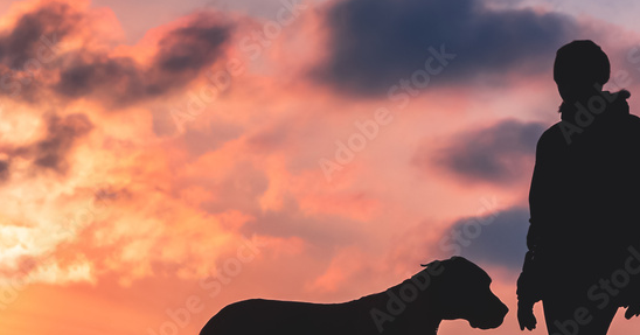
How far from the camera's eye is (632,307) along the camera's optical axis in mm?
7067

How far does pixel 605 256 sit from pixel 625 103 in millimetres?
1191

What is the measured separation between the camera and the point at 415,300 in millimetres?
10023

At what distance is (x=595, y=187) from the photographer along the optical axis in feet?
23.4

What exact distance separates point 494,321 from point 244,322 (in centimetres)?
269

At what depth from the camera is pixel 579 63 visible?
23.7 feet

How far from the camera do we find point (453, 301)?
1011 centimetres

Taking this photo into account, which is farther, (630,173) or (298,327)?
(298,327)

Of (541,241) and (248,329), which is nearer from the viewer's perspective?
(541,241)

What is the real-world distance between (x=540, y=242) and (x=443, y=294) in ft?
9.15

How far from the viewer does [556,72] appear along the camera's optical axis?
7.37 meters

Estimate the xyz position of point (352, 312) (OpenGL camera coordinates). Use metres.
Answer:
(0.33, -1.50, -10.00)

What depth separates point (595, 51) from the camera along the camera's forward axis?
7.22 meters

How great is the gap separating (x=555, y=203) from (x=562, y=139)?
1.62ft

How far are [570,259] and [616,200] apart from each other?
0.54 metres

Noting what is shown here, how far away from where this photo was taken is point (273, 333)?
9.70 metres

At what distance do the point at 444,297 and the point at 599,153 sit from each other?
3358 mm

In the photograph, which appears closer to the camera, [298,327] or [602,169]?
[602,169]

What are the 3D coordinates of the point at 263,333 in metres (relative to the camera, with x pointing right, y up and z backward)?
(-0.57, -1.66, -9.68)

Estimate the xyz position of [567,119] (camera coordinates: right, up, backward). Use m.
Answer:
(1.85, 0.36, -7.37)

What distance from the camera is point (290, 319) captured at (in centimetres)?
980
